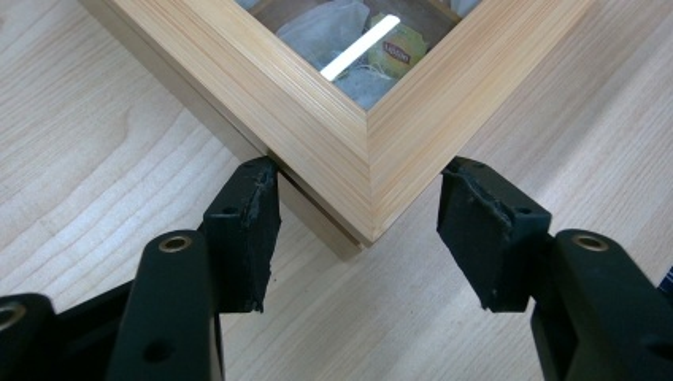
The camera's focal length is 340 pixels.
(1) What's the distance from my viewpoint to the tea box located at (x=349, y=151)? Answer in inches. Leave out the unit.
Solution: 4.0
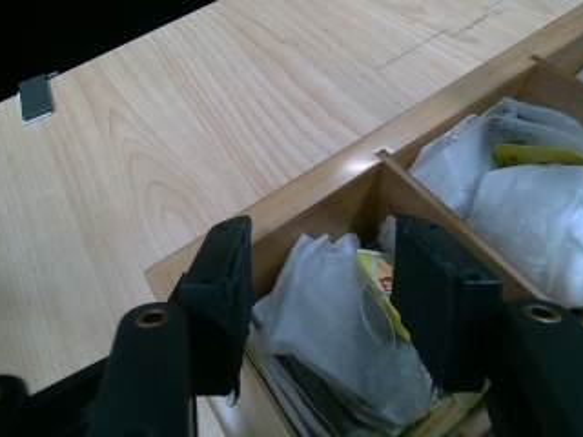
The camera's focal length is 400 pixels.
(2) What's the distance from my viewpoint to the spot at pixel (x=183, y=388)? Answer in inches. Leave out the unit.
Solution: 2.0
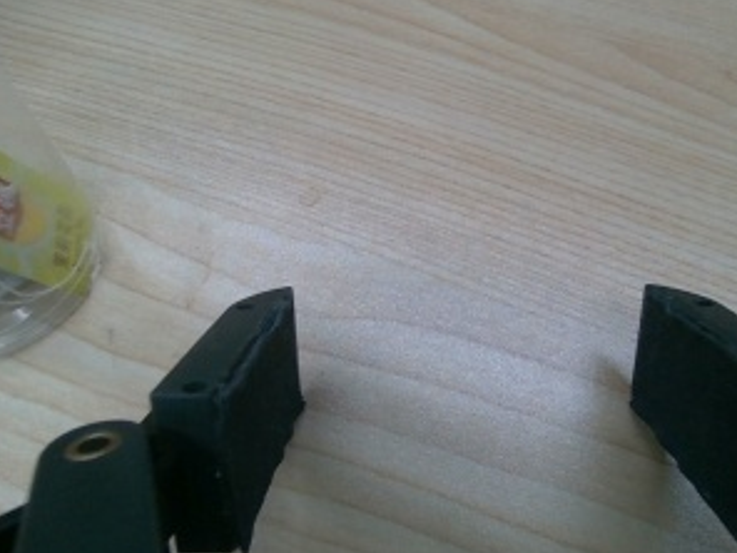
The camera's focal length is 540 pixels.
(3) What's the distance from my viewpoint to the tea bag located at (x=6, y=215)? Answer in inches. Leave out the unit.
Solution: 4.4
